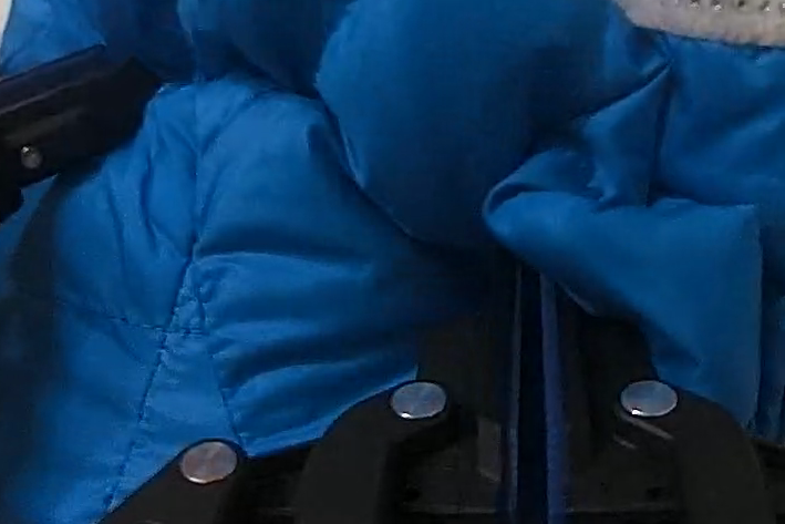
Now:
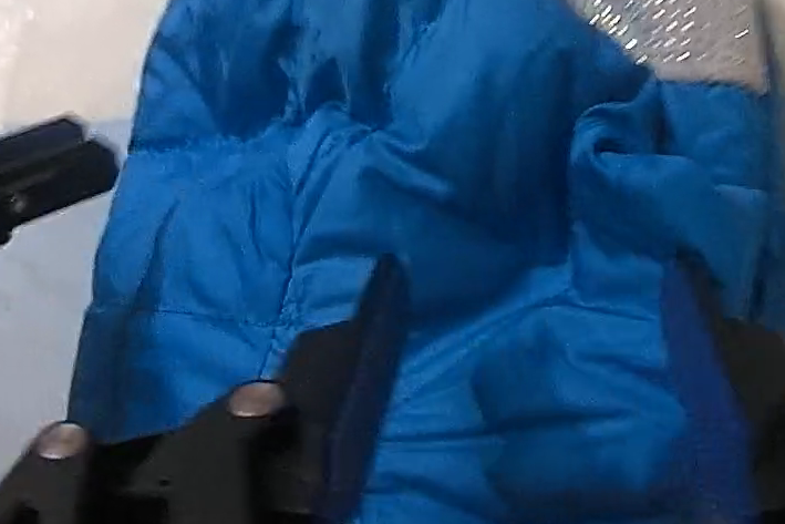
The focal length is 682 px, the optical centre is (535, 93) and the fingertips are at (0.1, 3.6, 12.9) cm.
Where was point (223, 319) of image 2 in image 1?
[95, 313]
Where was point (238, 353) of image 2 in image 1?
[114, 361]
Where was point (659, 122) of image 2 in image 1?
[667, 101]
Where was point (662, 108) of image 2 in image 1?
[676, 78]
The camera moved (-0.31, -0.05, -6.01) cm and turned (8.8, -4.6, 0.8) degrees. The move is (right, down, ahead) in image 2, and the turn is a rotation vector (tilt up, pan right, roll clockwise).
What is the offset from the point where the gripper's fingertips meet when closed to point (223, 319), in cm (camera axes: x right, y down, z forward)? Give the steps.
Same point in image 1: (95, 313)
Lens distortion: too large to triangulate
Depth ≈ 19.7 cm
Right of the camera ≈ -10.2 cm
Down from the camera ≈ 7.4 cm
Offset = (right, down, depth) - fingertips = (-10.2, 7.4, 19.7) - (0.1, 3.6, 12.9) = (-10.3, 3.8, 6.8) cm
Between the fingers? no
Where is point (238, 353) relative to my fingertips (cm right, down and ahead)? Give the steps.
Same point in image 1: (114, 361)
Lens distortion: too large to triangulate
Depth ≈ 19.0 cm
Right of the camera ≈ -9.4 cm
Down from the camera ≈ 8.3 cm
Offset = (right, down, depth) - fingertips = (-9.4, 8.3, 19.0) - (0.1, 3.6, 12.9) = (-9.5, 4.7, 6.1) cm
Between the fingers? no
